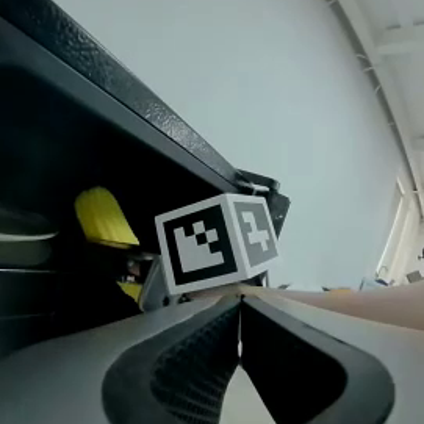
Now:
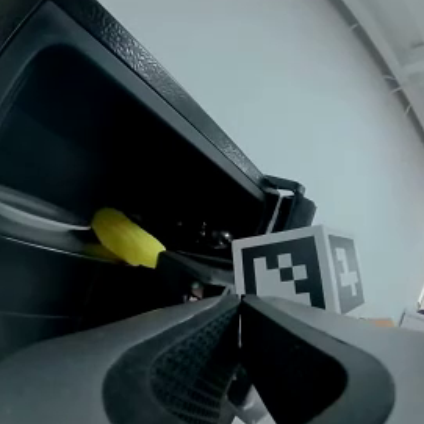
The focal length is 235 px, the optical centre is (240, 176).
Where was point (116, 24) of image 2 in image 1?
[75, 27]
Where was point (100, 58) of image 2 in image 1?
[53, 74]
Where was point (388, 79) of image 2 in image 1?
[361, 57]
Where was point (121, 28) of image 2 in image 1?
[81, 32]
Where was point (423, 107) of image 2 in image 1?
[392, 88]
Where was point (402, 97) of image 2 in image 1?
[373, 77]
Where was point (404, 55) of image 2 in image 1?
[379, 35]
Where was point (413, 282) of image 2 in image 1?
[372, 254]
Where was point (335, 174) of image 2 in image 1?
[303, 151]
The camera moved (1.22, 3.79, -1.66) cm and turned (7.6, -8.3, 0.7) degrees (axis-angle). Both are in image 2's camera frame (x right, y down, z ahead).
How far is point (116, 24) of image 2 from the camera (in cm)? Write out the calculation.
Same point in image 1: (75, 27)
Lens distortion: too large to triangulate
Depth ≈ 12.2 cm
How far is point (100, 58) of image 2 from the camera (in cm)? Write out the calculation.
Same point in image 1: (53, 74)
Lens distortion: too large to triangulate
Depth ≈ 12.2 cm
